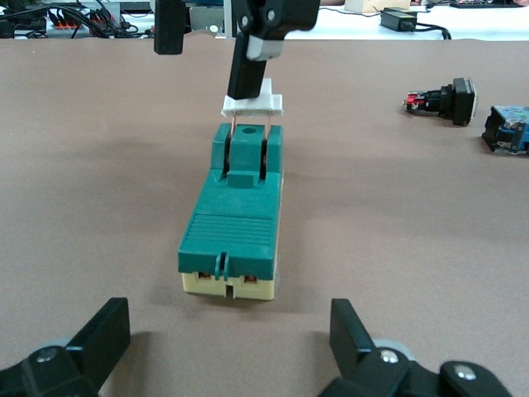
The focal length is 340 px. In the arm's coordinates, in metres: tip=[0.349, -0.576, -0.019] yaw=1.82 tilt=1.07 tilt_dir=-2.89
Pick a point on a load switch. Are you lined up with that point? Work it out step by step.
Load switch: pixel (230, 226)
Spot straight below the gripper: (230, 319)
Offset right in the picture ≈ 0.001 m
Offset up in the picture ≈ 0.024 m
Picture right, in the arm's axes = (cos(yaw), sin(yaw)) = (cos(1.82), sin(1.82)) = (-0.247, 0.969)
Picture up, in the arm's axes = (-sin(yaw), cos(yaw)) = (-0.969, -0.247)
Move = offset right × picture right + offset up × picture up = 0.001 × (-0.247, 0.969) + 0.024 × (-0.969, -0.247) = (-0.024, -0.005) m
Goal = tip + move = (0.349, -0.576) + (-0.024, -0.005) = (0.325, -0.581) m
Length of the move = √((-0.024)² + (-0.005)²) = 0.025 m
Lined up (within 0.02 m)? 0.025 ≥ 0.02, so no
